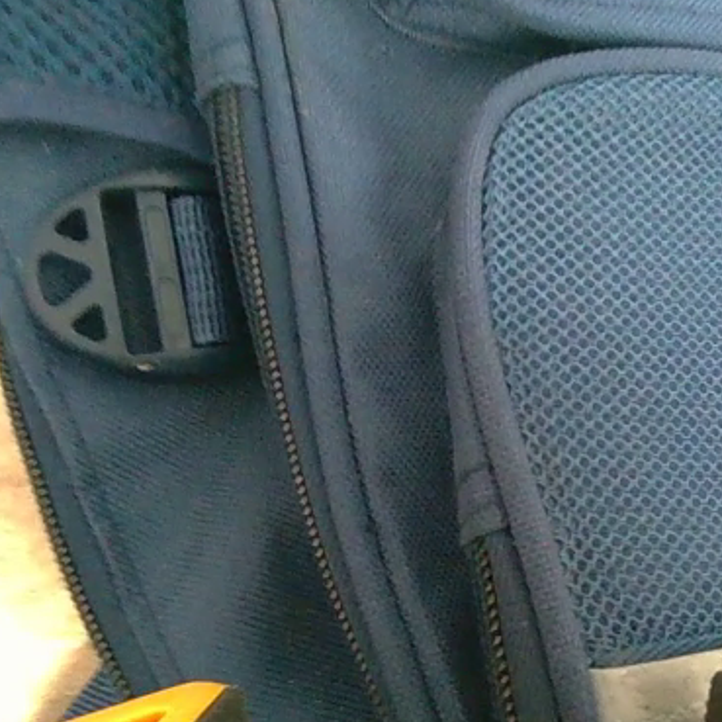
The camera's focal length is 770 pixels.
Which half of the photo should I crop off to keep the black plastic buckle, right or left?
right

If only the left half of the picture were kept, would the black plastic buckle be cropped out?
no

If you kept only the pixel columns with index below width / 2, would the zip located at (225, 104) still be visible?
yes

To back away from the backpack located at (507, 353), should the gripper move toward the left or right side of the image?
left

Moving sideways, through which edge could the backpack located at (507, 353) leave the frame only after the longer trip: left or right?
left

